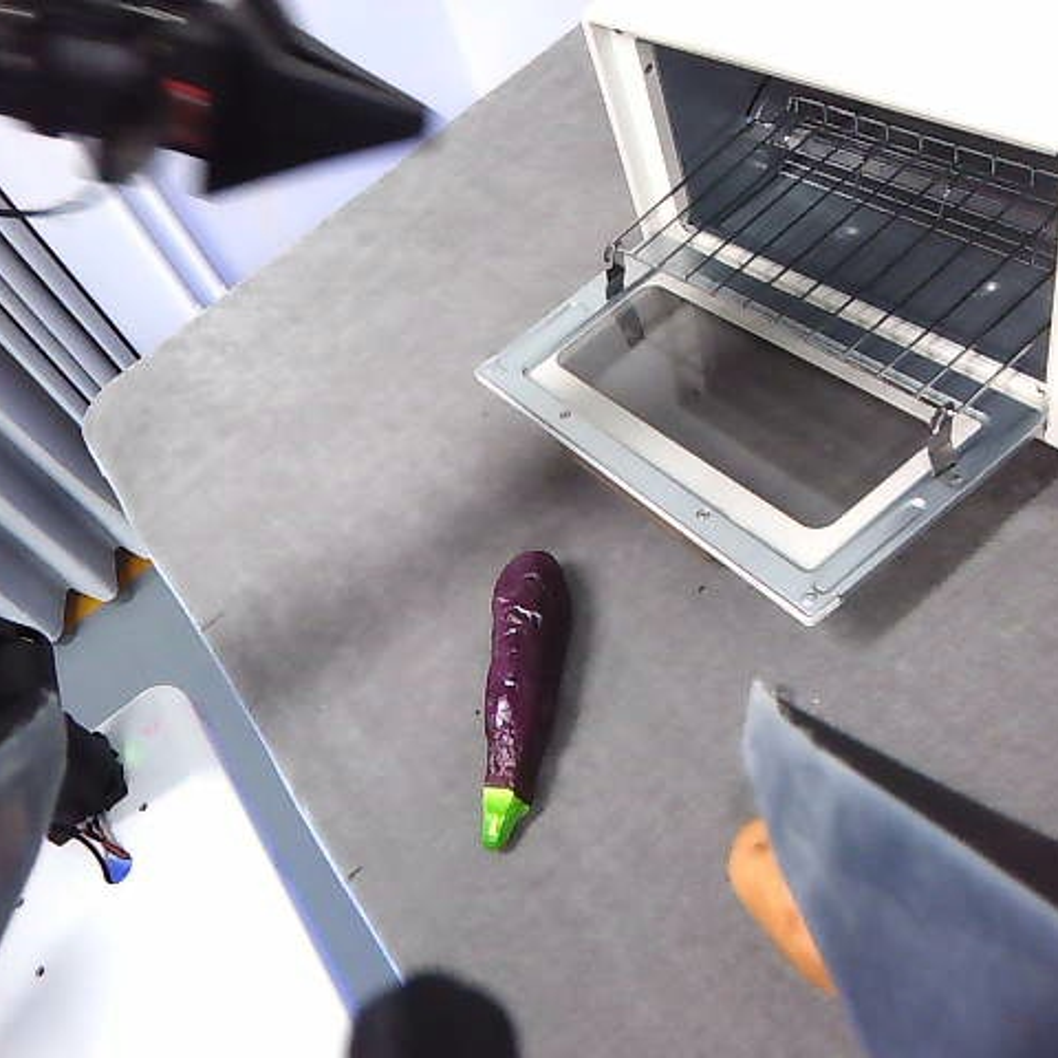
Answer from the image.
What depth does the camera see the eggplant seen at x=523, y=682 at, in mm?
529 millimetres
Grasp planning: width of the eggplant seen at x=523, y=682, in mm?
40 millimetres
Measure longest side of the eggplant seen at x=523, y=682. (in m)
0.160 metres
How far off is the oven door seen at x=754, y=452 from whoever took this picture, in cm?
59.4 centimetres
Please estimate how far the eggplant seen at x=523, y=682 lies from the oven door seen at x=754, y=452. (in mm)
203 millimetres
